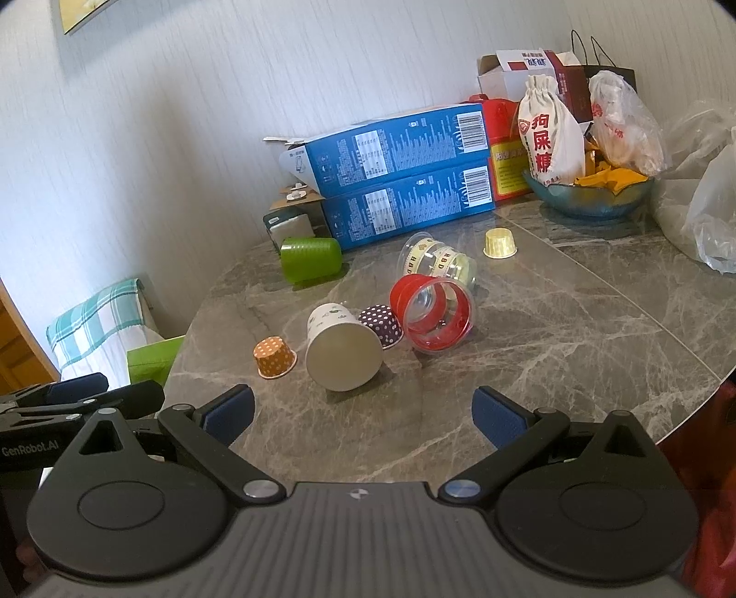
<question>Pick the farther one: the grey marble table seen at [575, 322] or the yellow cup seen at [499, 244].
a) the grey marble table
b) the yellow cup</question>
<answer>b) the yellow cup</answer>
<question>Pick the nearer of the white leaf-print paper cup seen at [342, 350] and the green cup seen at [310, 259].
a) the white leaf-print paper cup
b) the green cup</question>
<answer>a) the white leaf-print paper cup</answer>
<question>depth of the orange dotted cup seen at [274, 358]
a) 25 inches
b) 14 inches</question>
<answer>b) 14 inches</answer>
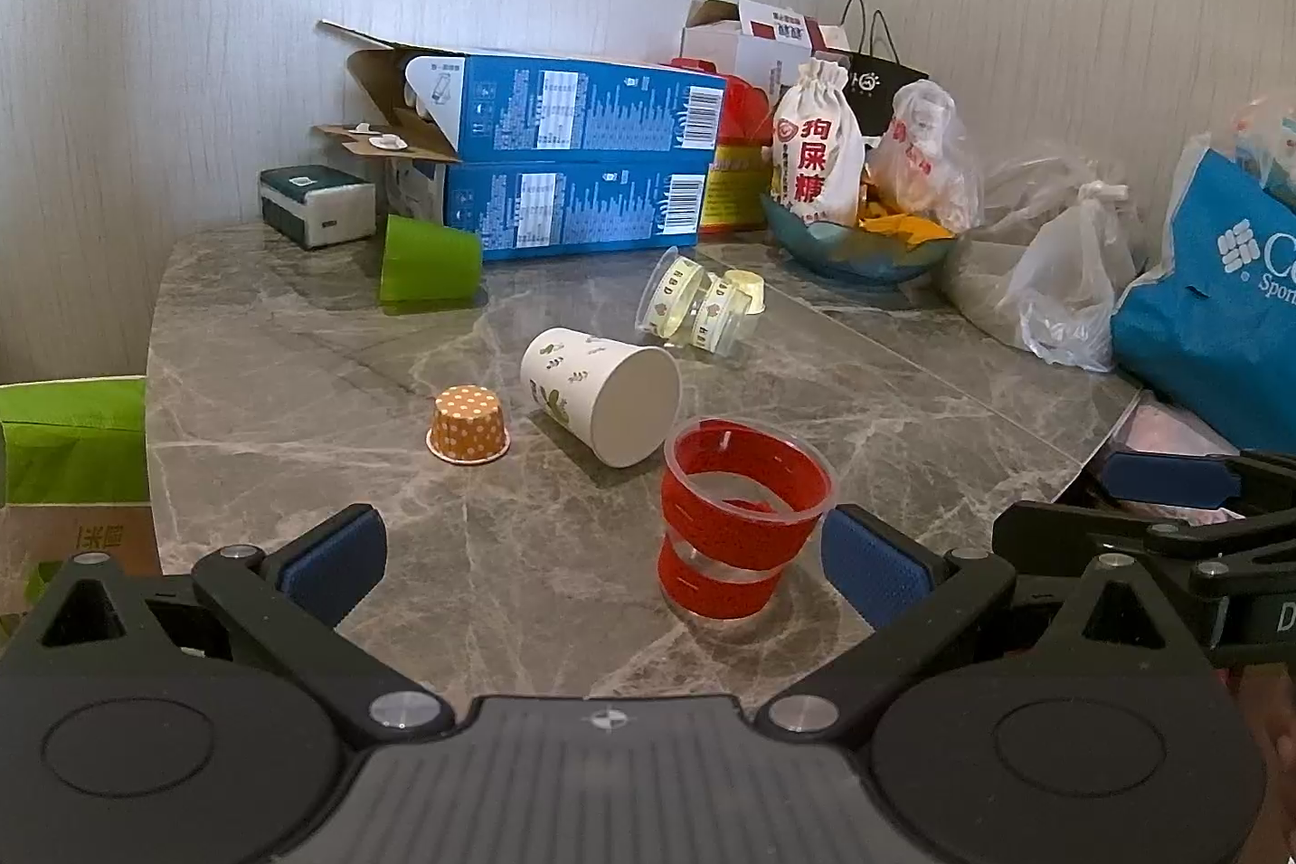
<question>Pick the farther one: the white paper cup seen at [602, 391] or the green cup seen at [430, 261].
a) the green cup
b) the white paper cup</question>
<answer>a) the green cup</answer>
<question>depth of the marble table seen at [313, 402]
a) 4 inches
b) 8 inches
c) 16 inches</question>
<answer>c) 16 inches</answer>
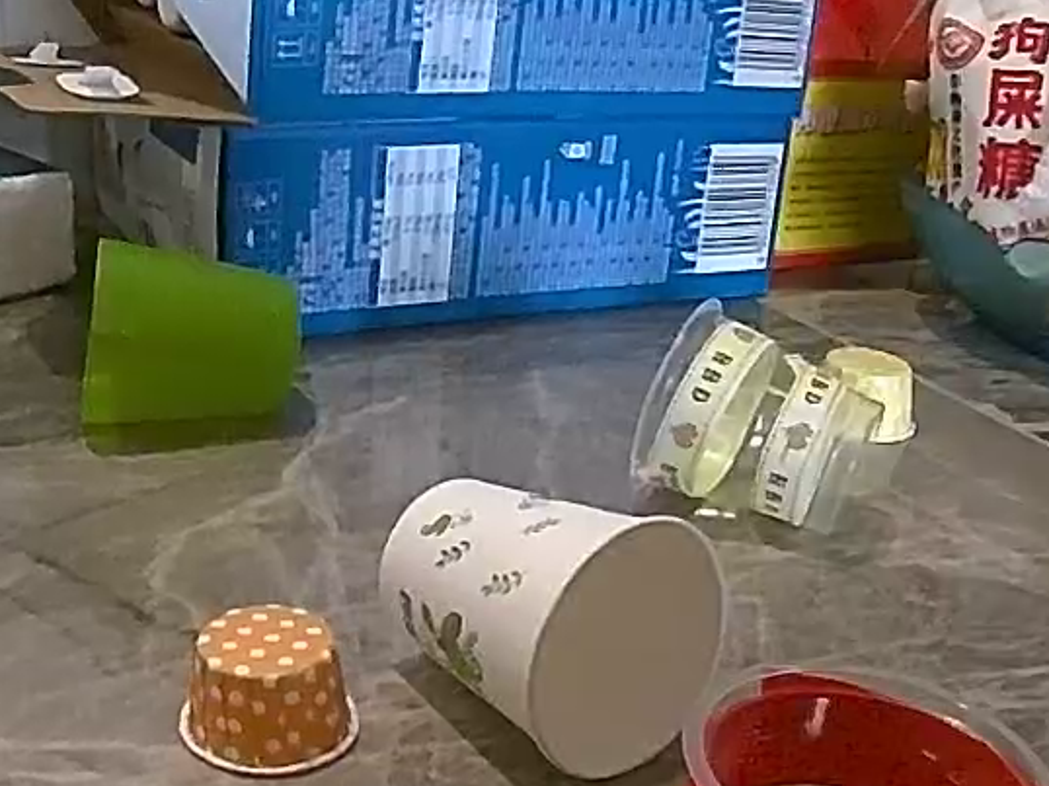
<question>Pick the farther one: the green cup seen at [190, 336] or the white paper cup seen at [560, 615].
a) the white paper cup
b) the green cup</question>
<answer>b) the green cup</answer>
